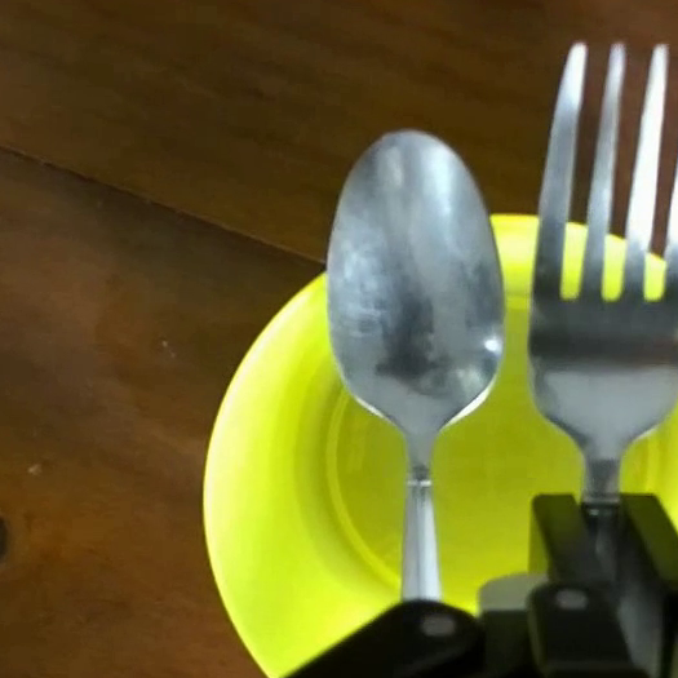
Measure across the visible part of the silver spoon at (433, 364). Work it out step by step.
True span ≈ 3.0 cm
Edge pixels: (337, 369), (501, 362)
Span in the image = √((501 - 337)² + (369 - 362)²) = 164 px
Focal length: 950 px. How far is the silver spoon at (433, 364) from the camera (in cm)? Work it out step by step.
Distance = focal length × true span / span in the image = 950 × 3.0 / 164 = 17.4 cm
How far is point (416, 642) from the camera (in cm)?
11.5
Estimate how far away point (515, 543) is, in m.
0.24
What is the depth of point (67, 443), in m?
0.24
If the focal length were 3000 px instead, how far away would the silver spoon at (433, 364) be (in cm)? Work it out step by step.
Distance = focal length × true span / span in the image = 3000 × 3.0 / 164 = 54.9 cm
